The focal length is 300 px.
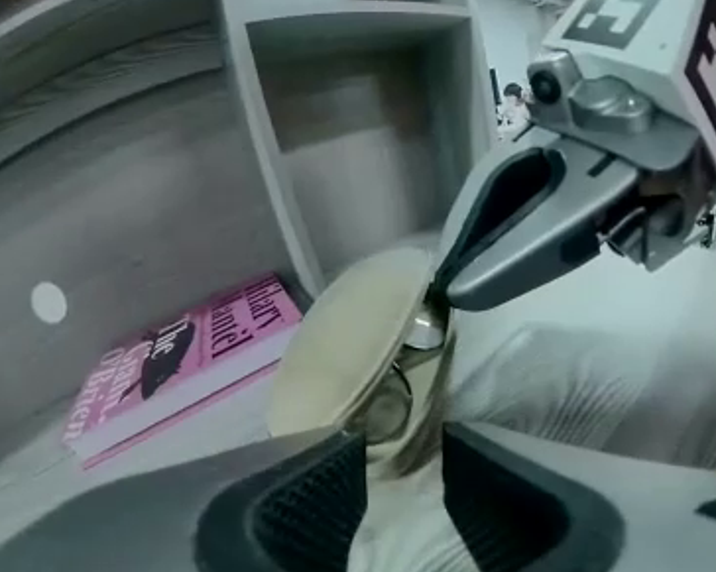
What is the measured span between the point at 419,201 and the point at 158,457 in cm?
44.3

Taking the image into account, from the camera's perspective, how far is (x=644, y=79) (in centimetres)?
6.8

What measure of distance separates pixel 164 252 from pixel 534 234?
38.0 centimetres

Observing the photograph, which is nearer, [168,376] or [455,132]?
[168,376]

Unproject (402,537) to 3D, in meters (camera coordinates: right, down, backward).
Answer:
(0.017, 0.116, -0.112)

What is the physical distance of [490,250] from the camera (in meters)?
0.126

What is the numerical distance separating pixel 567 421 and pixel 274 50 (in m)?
0.394

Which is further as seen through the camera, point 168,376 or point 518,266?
point 168,376

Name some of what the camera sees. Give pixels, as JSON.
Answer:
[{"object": "glasses", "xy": [396, 390]}]

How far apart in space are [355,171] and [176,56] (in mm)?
260

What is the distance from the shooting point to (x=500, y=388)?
163mm

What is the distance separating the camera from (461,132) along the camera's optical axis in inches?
13.88

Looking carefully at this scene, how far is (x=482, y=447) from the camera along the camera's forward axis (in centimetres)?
8.6

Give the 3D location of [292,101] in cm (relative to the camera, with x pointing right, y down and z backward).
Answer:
(-8.6, -22.5, -32.6)

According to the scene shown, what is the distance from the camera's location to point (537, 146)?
0.129 meters

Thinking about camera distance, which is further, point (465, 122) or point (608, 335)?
point (465, 122)

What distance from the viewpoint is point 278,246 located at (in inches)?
15.08

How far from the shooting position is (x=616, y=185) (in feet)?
0.280
